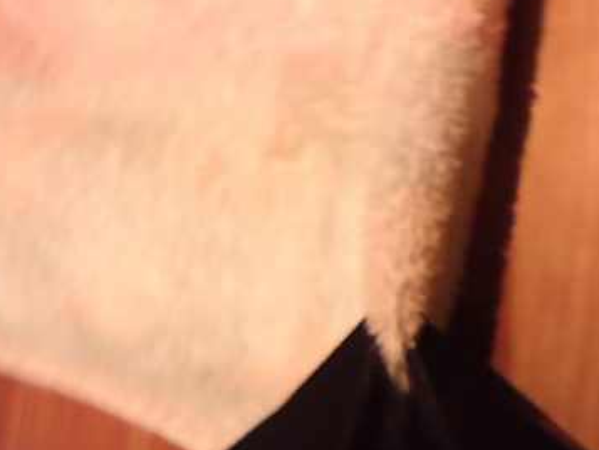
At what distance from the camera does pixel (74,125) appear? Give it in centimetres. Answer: 20.5 cm
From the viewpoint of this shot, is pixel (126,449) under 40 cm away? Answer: Yes
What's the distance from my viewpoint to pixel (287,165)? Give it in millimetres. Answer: 159 mm
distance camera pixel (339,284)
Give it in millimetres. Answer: 146 mm
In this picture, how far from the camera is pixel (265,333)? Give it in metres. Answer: 0.158 m
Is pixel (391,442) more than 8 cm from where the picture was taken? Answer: Yes
